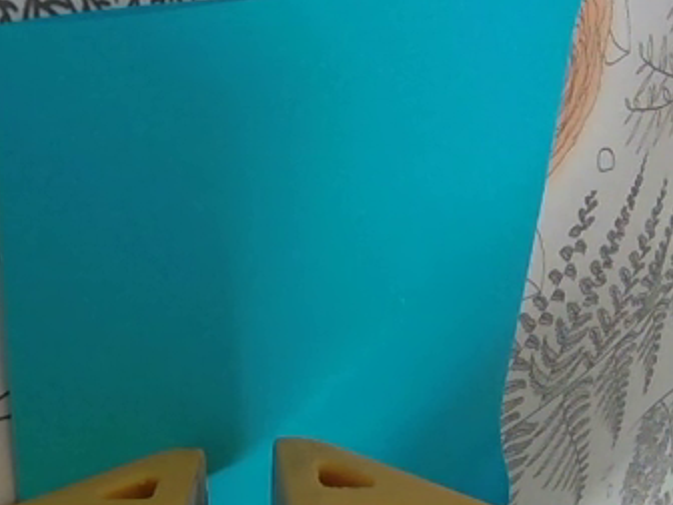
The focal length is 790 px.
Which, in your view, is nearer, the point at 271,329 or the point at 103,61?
the point at 103,61

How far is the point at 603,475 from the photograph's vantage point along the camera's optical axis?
9.36 inches

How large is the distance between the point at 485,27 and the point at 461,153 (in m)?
0.02

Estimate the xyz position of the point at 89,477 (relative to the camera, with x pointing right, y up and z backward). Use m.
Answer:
(-0.025, -0.023, -0.080)

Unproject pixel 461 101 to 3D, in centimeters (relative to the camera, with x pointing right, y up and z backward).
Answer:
(1.7, 2.0, -10.8)

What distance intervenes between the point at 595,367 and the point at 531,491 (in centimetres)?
3.2

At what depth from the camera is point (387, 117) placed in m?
0.10

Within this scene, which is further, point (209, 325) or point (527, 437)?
point (527, 437)

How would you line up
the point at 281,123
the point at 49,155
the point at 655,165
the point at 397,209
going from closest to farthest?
the point at 49,155 → the point at 281,123 → the point at 397,209 → the point at 655,165

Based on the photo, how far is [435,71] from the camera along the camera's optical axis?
0.332 ft

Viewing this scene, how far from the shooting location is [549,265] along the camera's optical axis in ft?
0.51

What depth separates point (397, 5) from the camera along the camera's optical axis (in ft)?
0.30

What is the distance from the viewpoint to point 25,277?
66mm

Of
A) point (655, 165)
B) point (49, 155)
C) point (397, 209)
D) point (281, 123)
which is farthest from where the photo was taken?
point (655, 165)

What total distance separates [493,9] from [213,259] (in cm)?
5.3

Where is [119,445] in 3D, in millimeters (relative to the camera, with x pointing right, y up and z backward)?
(-23, -20, -83)

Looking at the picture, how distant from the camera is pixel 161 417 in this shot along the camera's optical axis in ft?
0.28

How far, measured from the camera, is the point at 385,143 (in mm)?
99

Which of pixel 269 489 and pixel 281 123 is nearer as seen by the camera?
pixel 281 123

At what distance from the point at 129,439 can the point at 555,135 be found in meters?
0.09

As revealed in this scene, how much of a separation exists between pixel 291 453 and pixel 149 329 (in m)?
0.02

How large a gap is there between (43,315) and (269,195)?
0.03m

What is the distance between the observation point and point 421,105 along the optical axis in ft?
0.33
